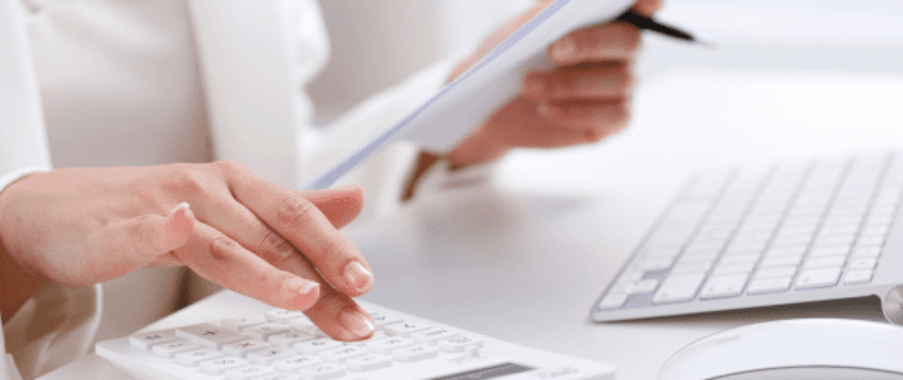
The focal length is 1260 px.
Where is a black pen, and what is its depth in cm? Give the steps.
Position in the image: (656, 26)
Edges: (620, 15), (711, 45)
Span in the image = √((711 - 620)² + (45 - 15)²) = 96 px
Physical span ≈ 5.5 cm
Depth = focal length · physical span / span in the image = 1260 · 5.5 / 96 = 72.2 cm
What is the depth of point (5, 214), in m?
0.521
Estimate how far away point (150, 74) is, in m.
0.780
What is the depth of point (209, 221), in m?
0.502
